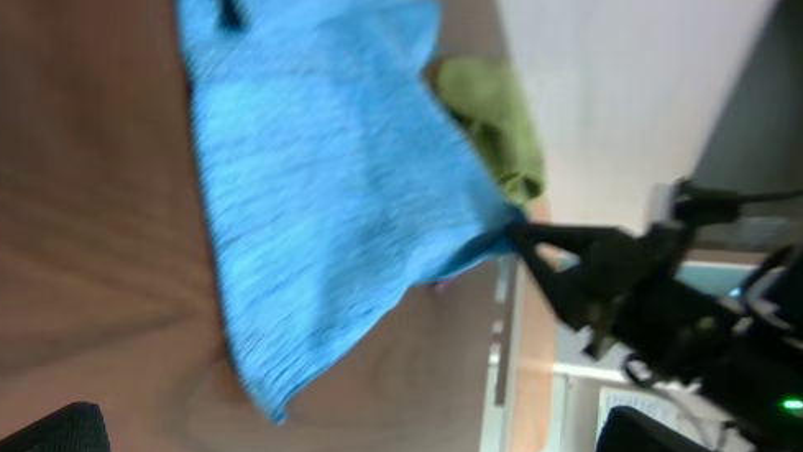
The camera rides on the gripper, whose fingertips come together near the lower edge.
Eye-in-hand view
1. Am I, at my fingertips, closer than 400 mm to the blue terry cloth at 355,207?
yes
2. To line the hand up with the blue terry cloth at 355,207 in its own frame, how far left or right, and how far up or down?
right: 6 mm / down: 66 mm
